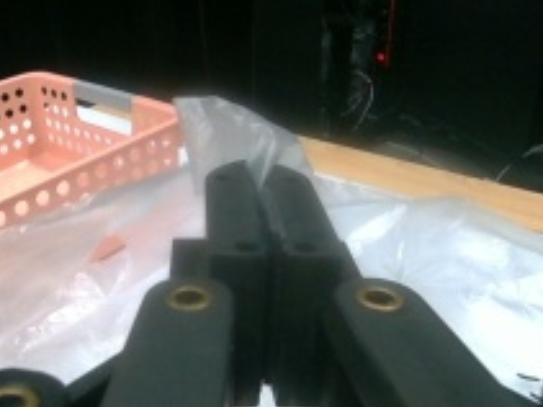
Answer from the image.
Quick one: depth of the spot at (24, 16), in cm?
Approximately 128.8 centimetres
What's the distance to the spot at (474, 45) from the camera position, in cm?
Approximately 182.0 centimetres
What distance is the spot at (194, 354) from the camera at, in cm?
Approximately 6.3 centimetres
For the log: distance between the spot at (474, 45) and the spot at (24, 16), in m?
Approximately 1.338 metres
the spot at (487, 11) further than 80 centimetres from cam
Yes
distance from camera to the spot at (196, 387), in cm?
Approximately 5.8 centimetres
